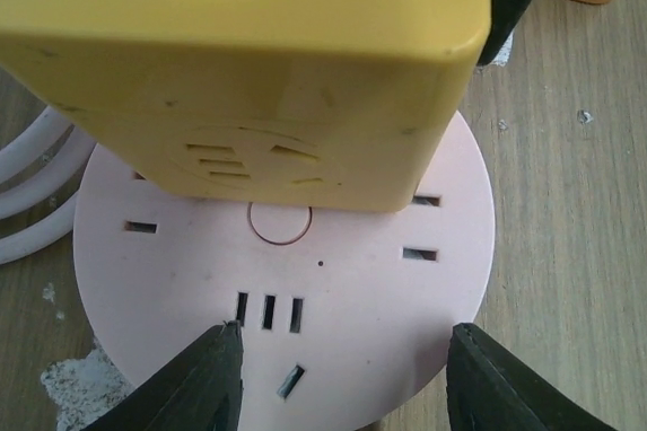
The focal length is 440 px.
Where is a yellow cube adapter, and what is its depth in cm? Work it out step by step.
Position in the image: (267, 60)
Edges: (2, 64), (473, 64)
Size in pixels = 473 - 2 = 471 px
True size ≈ 5.4 cm
Depth = focal length * true size / size in pixels = 440 * 5.4 / 471 = 5.0 cm
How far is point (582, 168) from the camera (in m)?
0.14
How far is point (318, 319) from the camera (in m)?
0.10
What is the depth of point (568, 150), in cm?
14.3
